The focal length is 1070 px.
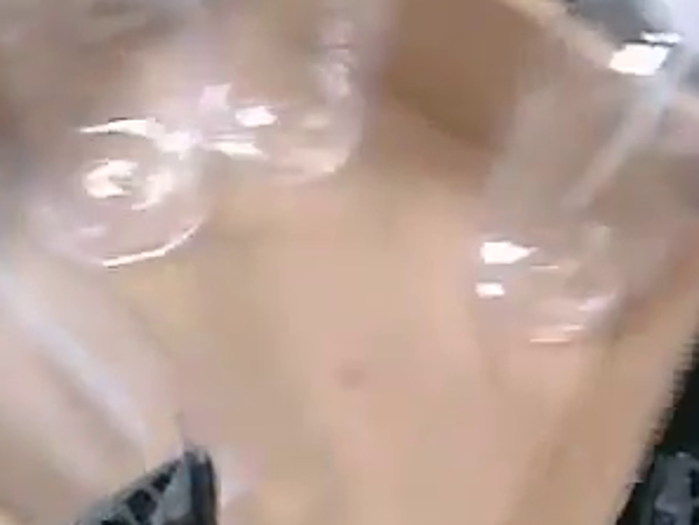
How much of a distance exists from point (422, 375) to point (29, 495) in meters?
0.088

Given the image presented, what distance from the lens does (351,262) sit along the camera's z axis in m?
0.245

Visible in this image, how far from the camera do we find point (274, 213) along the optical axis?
9.76 inches

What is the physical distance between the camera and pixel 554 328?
0.798 ft

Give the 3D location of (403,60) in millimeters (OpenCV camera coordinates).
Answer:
(12, -46, 247)

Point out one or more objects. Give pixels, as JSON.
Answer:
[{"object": "leaning bottles", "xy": [617, 168]}]

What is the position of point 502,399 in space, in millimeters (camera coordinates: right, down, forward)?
(34, 30, 236)

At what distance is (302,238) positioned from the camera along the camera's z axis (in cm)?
24.6

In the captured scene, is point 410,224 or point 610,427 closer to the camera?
point 610,427

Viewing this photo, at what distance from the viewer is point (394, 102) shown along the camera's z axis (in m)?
0.262

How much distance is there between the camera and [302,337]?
23.8 cm

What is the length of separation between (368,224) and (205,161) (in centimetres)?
4.1

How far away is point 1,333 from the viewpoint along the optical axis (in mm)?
204

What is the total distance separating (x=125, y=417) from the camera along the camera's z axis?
8.50 inches

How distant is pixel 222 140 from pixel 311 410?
68mm

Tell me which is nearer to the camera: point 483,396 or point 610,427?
point 610,427

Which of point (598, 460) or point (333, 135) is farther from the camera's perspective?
point (333, 135)

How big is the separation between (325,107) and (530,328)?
69 millimetres
